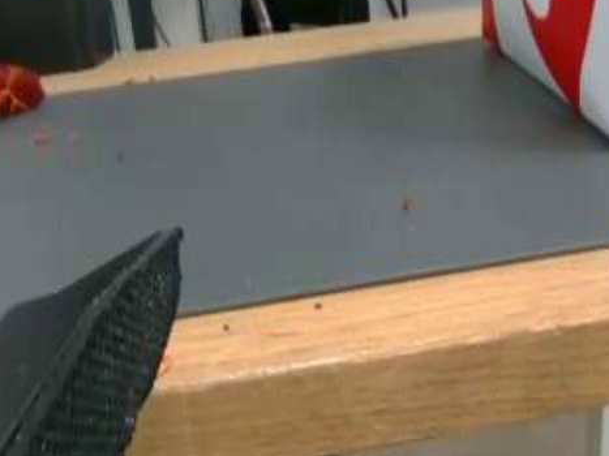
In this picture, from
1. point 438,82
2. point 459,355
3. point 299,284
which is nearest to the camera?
point 459,355

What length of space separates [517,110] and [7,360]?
0.943 feet

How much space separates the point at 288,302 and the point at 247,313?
0.040 feet

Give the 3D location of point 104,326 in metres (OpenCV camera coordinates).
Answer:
(-0.029, 0.011, 0.097)

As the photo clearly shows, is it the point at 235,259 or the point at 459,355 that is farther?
the point at 235,259

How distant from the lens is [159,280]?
0.380ft

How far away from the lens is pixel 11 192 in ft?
1.11

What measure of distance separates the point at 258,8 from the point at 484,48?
7.383 feet

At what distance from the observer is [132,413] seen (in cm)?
10.6

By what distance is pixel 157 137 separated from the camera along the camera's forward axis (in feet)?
1.29

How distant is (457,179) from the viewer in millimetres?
249

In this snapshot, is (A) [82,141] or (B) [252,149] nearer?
(B) [252,149]

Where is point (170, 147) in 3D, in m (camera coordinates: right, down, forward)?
(-0.074, -0.034, 0.369)

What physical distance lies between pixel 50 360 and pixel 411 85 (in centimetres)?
35.5

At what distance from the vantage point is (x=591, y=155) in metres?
0.25

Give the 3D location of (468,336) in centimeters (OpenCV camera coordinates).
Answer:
(4.1, 2.1, 15.5)

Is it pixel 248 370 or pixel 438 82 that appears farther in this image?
pixel 438 82

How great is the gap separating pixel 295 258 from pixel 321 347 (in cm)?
5.1

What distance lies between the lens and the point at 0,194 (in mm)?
335

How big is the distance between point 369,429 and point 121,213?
159mm

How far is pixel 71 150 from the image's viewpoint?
0.40 metres

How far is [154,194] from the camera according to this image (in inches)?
11.67

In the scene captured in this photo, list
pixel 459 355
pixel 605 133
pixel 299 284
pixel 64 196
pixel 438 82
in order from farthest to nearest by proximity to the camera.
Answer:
pixel 438 82
pixel 64 196
pixel 605 133
pixel 299 284
pixel 459 355
